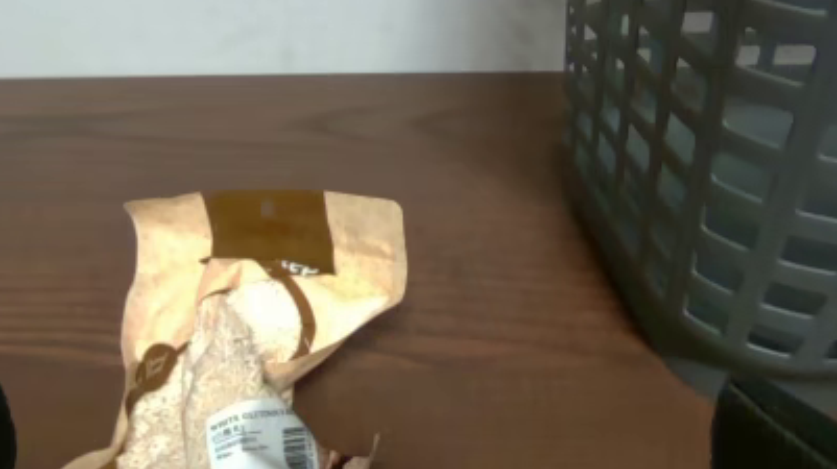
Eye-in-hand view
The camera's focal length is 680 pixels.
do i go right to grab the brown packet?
no

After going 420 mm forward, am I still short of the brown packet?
no

